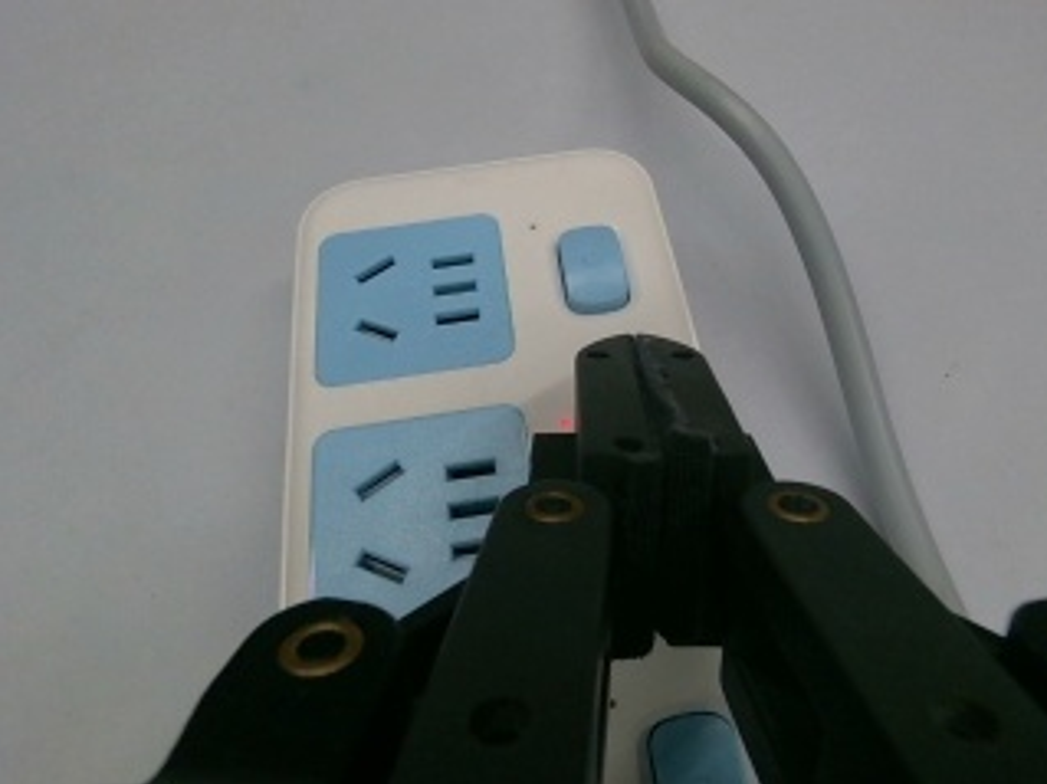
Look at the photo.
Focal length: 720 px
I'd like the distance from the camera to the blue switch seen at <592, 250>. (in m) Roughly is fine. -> I'd say 0.13 m.
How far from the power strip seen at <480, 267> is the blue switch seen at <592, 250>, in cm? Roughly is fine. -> 2 cm or so.
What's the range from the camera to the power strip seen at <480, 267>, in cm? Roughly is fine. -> That's 13 cm.
